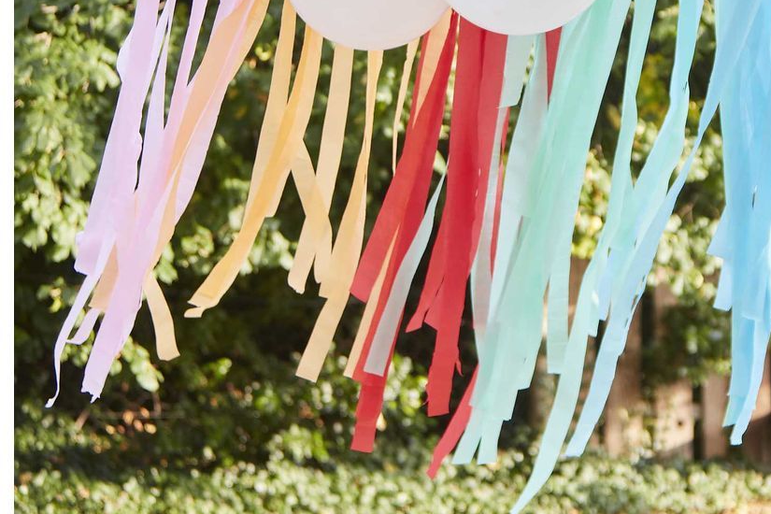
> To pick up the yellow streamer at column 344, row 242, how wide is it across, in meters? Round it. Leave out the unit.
0.05
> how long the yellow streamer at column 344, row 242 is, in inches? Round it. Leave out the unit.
28
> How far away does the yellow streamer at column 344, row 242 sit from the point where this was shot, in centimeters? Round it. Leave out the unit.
386
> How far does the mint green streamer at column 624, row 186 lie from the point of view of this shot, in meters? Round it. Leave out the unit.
3.91
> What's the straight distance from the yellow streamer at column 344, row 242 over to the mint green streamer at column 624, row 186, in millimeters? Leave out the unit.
612
